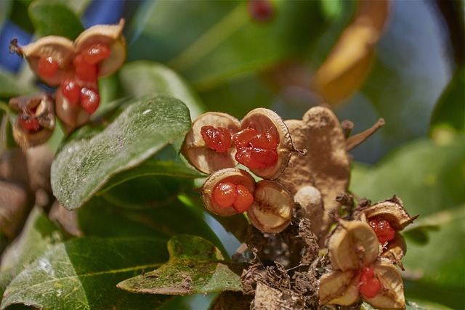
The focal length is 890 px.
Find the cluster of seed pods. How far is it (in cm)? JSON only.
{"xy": [71, 72], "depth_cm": 17.5}
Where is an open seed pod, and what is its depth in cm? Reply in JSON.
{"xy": [277, 131], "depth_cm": 15.3}
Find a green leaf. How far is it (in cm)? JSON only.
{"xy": [115, 147], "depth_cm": 15.6}
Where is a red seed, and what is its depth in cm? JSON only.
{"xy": [369, 283], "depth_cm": 14.6}
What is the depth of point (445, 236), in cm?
21.8
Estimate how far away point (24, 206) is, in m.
0.201
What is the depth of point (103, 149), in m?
0.158
